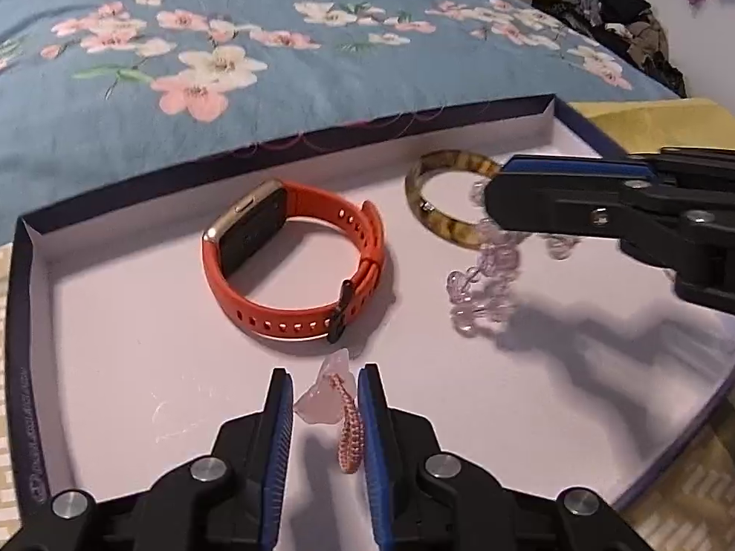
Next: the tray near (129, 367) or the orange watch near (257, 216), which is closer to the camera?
The tray
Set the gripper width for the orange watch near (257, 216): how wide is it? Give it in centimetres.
About 6.4 centimetres
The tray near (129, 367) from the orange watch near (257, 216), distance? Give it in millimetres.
About 75 millimetres
